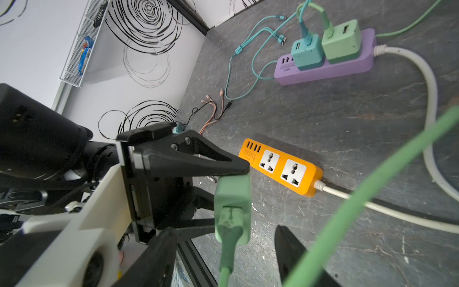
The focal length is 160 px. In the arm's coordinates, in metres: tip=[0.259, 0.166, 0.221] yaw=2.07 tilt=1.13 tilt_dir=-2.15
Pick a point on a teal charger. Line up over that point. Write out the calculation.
Teal charger: pixel (306, 53)
Where the gripper would land: (222, 233)
Gap right in the image ≈ 0.051 m
Gap up in the image ≈ 0.236 m
Image right, in the arm's axes = (cos(yaw), sin(yaw)) = (cos(2.07), sin(2.07)) = (-0.479, 0.878)
Image up, in the arm's axes = (-sin(yaw), cos(yaw)) = (-0.878, -0.479)
Move = gap right · image right + gap up · image up = 0.051 · (-0.479, 0.878) + 0.236 · (-0.878, -0.479) = (-0.232, -0.068) m
Goal = tip + move = (0.259, 0.166) + (-0.232, -0.068) = (0.027, 0.098) m
Length of the move = √((-0.232)² + (-0.068)²) = 0.242 m
Already lined up (within 0.02 m)? 0.242 ≥ 0.02, so no
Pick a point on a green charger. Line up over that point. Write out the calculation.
Green charger: pixel (341, 42)
Where the gripper would land: (222, 233)
Gap right in the image ≈ 0.094 m
Gap up in the image ≈ 0.219 m
Image right, in the arm's axes = (cos(yaw), sin(yaw)) = (cos(2.07), sin(2.07)) = (-0.479, 0.878)
Image up, in the arm's axes = (-sin(yaw), cos(yaw)) = (-0.878, -0.479)
Move = gap right · image right + gap up · image up = 0.094 · (-0.479, 0.878) + 0.219 · (-0.878, -0.479) = (-0.237, -0.022) m
Goal = tip + move = (0.259, 0.166) + (-0.237, -0.022) = (0.022, 0.144) m
Length of the move = √((-0.237)² + (-0.022)²) = 0.238 m
Already lined up (within 0.02 m)? 0.238 ≥ 0.02, so no
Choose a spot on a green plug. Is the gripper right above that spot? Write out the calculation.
Green plug: pixel (233, 189)
Where the gripper would land: (222, 233)
Gap right in the image ≈ 0.000 m
Gap up in the image ≈ 0.026 m
Image right, in the arm's axes = (cos(yaw), sin(yaw)) = (cos(2.07), sin(2.07)) = (-0.479, 0.878)
Image up, in the arm's axes = (-sin(yaw), cos(yaw)) = (-0.878, -0.479)
Move = gap right · image right + gap up · image up = 0.000 · (-0.479, 0.878) + 0.026 · (-0.878, -0.479) = (-0.023, -0.012) m
Goal = tip + move = (0.259, 0.166) + (-0.023, -0.012) = (0.236, 0.154) m
Length of the move = √((-0.023)² + (-0.012)²) = 0.026 m
Lined up (within 0.02 m)? 0.026 ≥ 0.02, so no
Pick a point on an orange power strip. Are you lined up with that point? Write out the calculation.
Orange power strip: pixel (281, 166)
Where the gripper would land: (222, 233)
Gap right in the image ≈ -0.041 m (measured in the arm's xy plane; from this camera angle, the point appears right of the landing spot)
Gap up in the image ≈ 0.090 m
Image right, in the arm's axes = (cos(yaw), sin(yaw)) = (cos(2.07), sin(2.07)) = (-0.479, 0.878)
Image up, in the arm's axes = (-sin(yaw), cos(yaw)) = (-0.878, -0.479)
Move = gap right · image right + gap up · image up = -0.041 · (-0.479, 0.878) + 0.090 · (-0.878, -0.479) = (-0.059, -0.079) m
Goal = tip + move = (0.259, 0.166) + (-0.059, -0.079) = (0.200, 0.087) m
Length of the move = √((-0.059)² + (-0.079)²) = 0.099 m
Lined up (within 0.02 m)? 0.099 ≥ 0.02, so no
